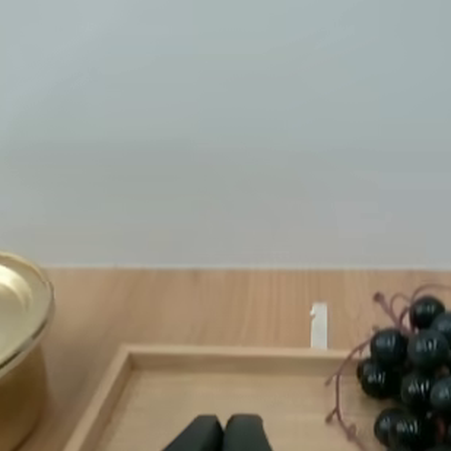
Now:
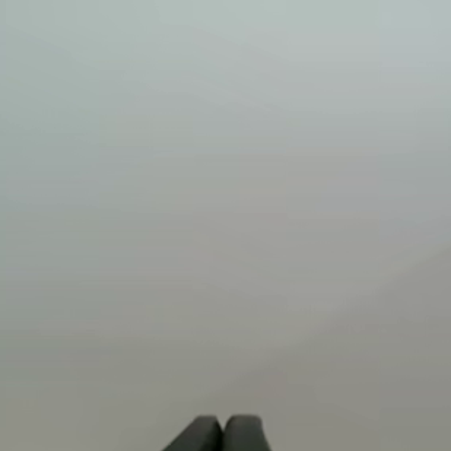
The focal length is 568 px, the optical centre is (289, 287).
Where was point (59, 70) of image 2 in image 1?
out of view
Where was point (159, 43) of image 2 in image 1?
out of view
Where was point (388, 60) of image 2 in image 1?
out of view
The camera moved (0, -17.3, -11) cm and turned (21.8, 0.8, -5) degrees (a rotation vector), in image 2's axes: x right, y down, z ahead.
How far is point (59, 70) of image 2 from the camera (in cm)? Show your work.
Same point in image 1: out of view, so can't triangulate
Depth ~ 49.6 cm
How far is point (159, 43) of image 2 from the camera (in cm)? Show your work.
Same point in image 1: out of view, so can't triangulate
Depth ~ 48.8 cm
